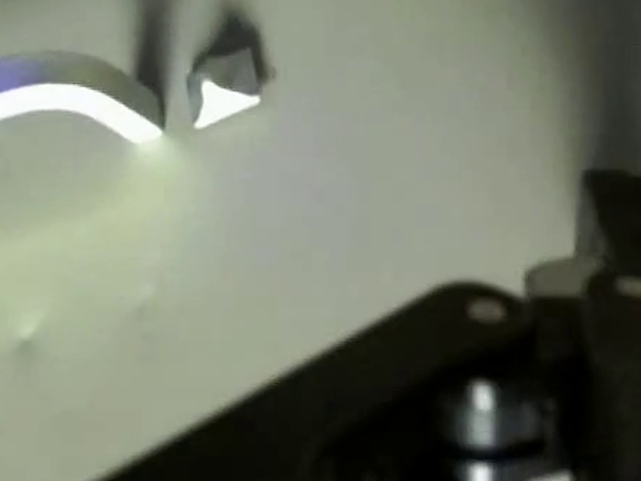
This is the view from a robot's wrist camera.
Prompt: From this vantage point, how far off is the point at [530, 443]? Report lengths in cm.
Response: 12.5 centimeters

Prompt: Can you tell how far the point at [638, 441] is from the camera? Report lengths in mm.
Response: 91 millimeters

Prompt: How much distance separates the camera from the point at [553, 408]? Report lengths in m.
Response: 0.124 meters

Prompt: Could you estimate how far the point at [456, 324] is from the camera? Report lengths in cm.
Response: 11.6 centimeters

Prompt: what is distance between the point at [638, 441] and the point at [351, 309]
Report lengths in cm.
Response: 11.6 centimeters

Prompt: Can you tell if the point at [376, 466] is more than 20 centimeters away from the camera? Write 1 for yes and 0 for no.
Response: 0

